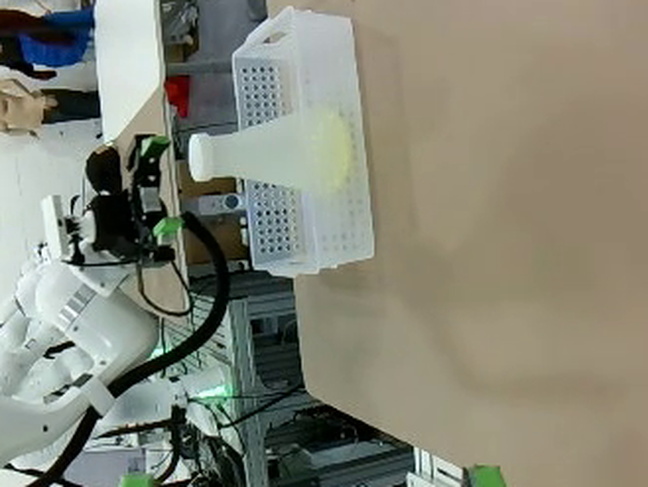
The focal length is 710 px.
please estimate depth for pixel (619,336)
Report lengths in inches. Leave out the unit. 18.4
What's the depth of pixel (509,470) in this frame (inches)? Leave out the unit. 23.3
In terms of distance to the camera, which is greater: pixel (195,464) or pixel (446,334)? pixel (195,464)
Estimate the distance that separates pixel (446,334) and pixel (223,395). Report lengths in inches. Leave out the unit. 50.5
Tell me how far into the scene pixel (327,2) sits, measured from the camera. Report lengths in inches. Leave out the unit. 32.1
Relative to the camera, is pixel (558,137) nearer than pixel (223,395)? Yes.
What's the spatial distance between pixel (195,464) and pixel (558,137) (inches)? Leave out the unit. 72.1
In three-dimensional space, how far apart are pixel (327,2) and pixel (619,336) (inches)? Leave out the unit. 20.8
